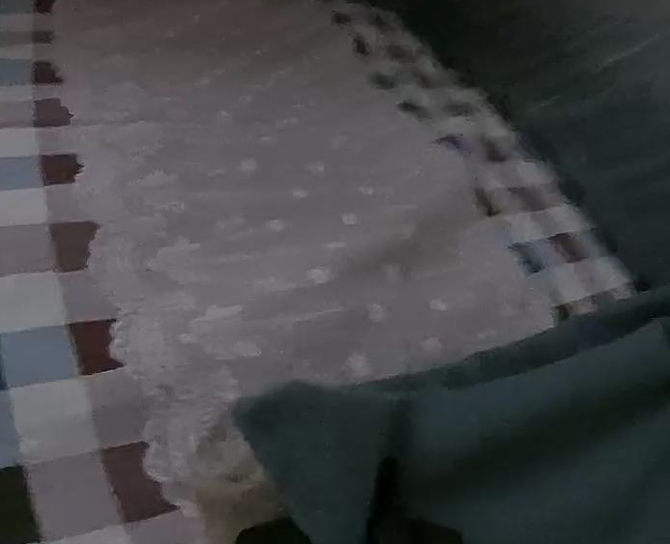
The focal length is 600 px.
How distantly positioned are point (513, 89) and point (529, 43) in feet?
0.16

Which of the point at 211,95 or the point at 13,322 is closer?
the point at 13,322

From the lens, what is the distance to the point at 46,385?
17.1cm

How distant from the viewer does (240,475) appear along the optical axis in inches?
6.87

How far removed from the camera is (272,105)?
342 millimetres

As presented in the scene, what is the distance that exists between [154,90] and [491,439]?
0.26 m

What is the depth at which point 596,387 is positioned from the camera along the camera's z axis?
161 mm

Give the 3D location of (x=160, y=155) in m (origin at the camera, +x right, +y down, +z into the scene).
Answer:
(-0.082, -0.056, 0.269)

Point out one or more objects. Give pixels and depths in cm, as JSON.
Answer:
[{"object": "dark teal garment", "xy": [559, 467], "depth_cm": 15.1}]

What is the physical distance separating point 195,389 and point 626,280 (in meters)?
0.31

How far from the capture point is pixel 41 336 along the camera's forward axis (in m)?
0.18

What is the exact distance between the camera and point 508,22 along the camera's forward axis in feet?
1.59

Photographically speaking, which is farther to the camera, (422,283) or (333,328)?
(422,283)

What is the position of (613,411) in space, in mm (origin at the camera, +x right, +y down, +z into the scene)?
(86, 42, 165)

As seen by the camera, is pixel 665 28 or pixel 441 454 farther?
pixel 665 28

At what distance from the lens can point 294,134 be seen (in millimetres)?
331

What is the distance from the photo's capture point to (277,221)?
26.9 centimetres

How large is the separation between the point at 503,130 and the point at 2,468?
0.41m
